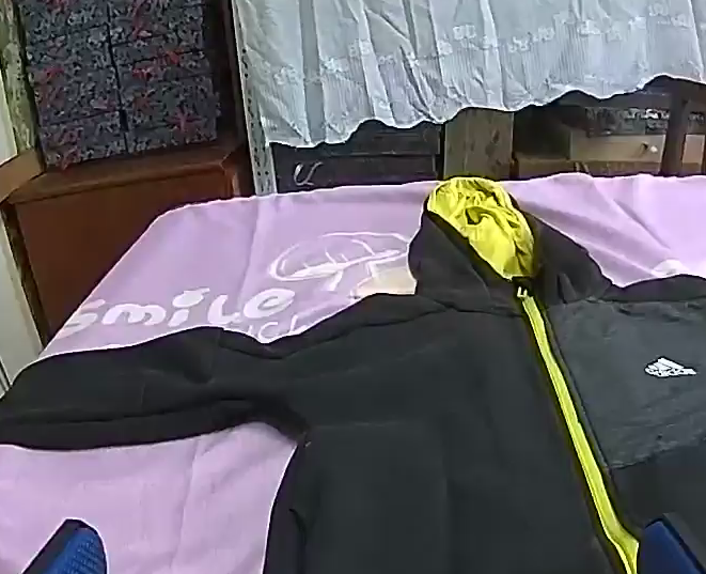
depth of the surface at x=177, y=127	157 centimetres
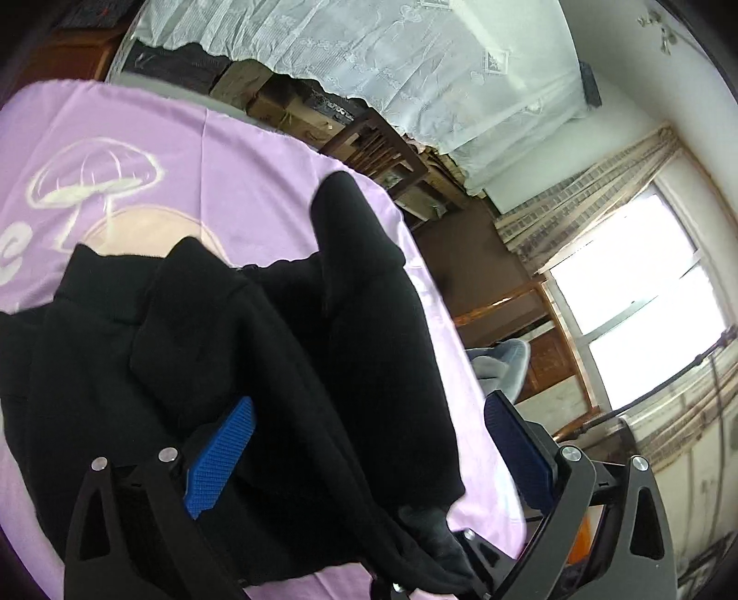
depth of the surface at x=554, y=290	143 centimetres
